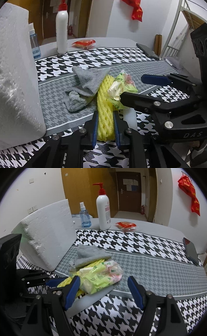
I'd like to know which is nearer the camera: the green tissue pack near (119, 91) or point (140, 84). Tell me briefly. -> The green tissue pack near (119, 91) is the nearer one.
The grey sock near (87, 83) is how far from the camera? Use m. Tell me briefly. -> It's 0.139 metres away.
Please estimate how far the grey sock near (87, 83) lies from point (132, 33). Use m. Tell me briefly. -> ~1.649 metres
How far off is the table near (133, 57) from whoever took this picture? Use m. Tell me briefly. -> Around 0.322 metres.
